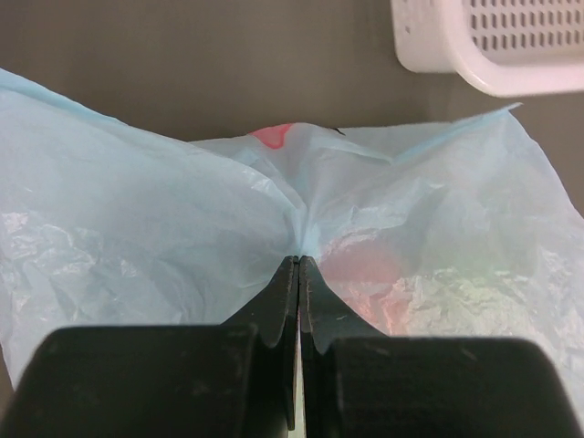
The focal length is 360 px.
Answer this for the image: point column 78, row 14 closer to the camera than point column 541, row 47?
Yep.
distance camera point column 195, row 55
Answer in a sentence.
The depth is 0.227 meters.
Work out how far point column 78, row 14 is from point column 195, row 55. Answer in a sentence.
It's about 0.069 meters.
is the camera less than 0.48 meters away from point column 273, row 55
Yep.
how far is point column 273, row 55 from point column 541, row 47 in real life
Tell me briefly.
Around 0.222 meters, point to point.
Estimate how far point column 142, row 101 lies from point column 381, row 131 in the physical scene. Tell me briefly.
roughly 0.159 meters
How much distance separates the camera from point column 381, row 131? Answer in a sentence.
Point column 381, row 131 sits about 0.249 meters away.
